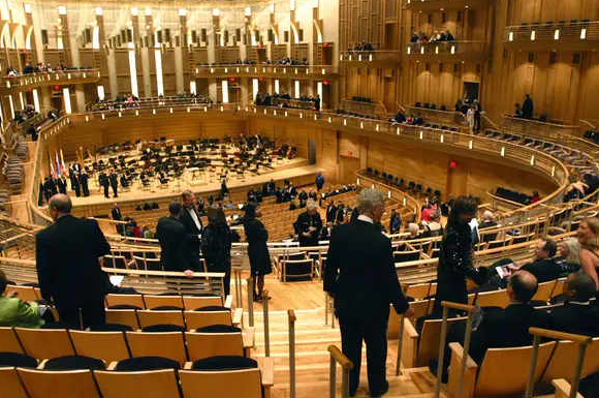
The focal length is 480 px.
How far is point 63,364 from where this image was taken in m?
3.52

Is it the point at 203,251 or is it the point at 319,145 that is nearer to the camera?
the point at 203,251

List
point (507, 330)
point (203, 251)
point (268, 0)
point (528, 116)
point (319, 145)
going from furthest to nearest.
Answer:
1. point (268, 0)
2. point (319, 145)
3. point (528, 116)
4. point (203, 251)
5. point (507, 330)

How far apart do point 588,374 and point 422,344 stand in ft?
4.38

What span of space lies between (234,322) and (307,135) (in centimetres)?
2746

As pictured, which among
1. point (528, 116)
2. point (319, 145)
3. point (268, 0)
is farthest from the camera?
point (268, 0)

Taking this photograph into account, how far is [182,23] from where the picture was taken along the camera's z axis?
36.7m

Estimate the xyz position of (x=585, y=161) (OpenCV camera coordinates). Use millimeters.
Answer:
(8262, -1077, 14056)

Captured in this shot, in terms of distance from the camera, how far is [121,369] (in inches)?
135

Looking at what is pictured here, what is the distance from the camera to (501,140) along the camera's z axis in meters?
18.0

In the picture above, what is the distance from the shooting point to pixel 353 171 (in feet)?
92.6

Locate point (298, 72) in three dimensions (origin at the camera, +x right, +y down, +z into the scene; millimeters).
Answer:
(-37, -8521, 32502)

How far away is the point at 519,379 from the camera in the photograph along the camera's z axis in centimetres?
372

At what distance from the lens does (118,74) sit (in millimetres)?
35514

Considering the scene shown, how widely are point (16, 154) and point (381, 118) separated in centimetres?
1746

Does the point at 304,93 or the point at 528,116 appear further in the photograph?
the point at 304,93

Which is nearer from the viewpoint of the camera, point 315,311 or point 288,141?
point 315,311

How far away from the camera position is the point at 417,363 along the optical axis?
4.59 meters

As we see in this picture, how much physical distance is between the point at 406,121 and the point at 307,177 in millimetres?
7818

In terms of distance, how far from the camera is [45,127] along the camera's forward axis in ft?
75.5

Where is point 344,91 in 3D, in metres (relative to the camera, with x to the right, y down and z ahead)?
(2.90, -6.93, 31.06)

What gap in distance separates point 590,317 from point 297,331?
11.0 ft

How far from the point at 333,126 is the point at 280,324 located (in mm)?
21427
